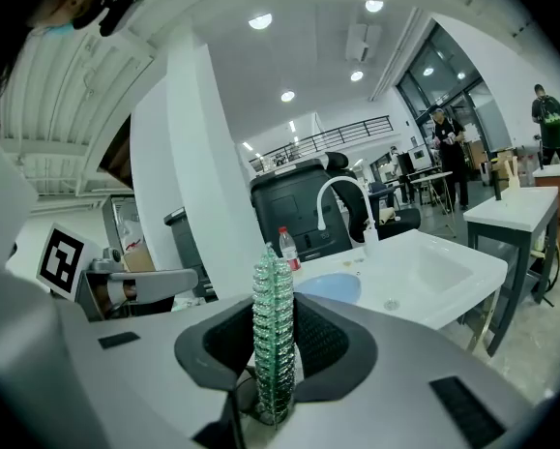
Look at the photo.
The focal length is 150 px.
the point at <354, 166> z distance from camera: 5.7 meters.
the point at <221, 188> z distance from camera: 0.5 meters.
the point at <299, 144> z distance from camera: 5.8 meters.
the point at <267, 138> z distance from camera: 5.9 meters.
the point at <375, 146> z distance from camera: 5.0 meters.
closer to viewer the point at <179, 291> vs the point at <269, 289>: The point at <269, 289>.
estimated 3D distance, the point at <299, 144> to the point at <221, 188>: 6.3 meters.
